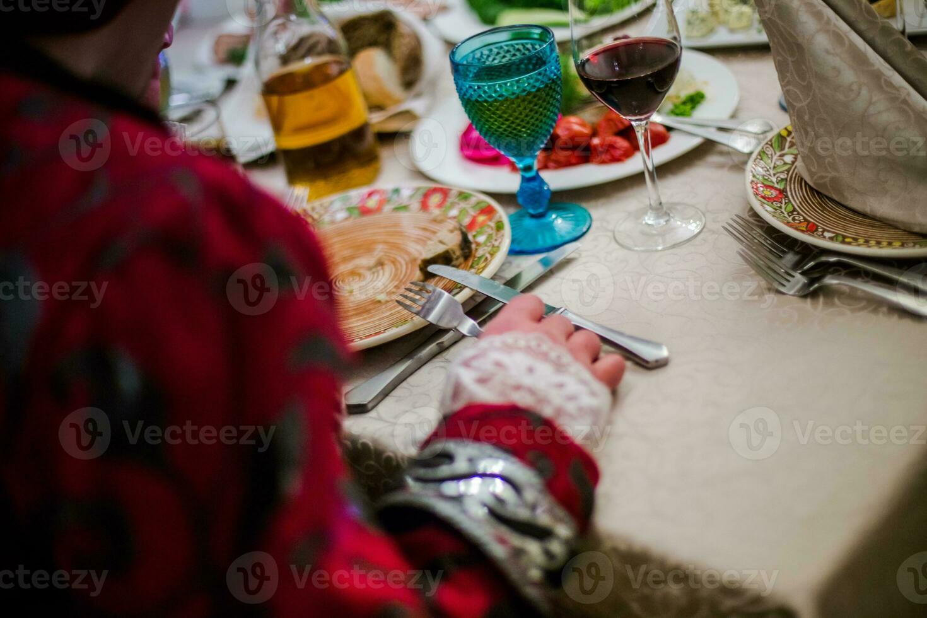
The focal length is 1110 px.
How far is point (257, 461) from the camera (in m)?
0.556
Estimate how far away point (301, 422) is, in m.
0.560
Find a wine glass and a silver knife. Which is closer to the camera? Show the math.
Wine glass: pixel (519, 122), depth ≈ 95.4 cm
Silver knife: pixel (610, 335), depth ≈ 79.4 cm
Depths: 79.4 < 95.4
Answer: silver knife
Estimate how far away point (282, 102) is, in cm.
115.2
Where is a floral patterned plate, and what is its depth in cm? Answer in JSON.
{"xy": [398, 249], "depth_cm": 98.2}
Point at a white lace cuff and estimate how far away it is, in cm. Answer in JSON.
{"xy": [526, 380], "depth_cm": 72.0}
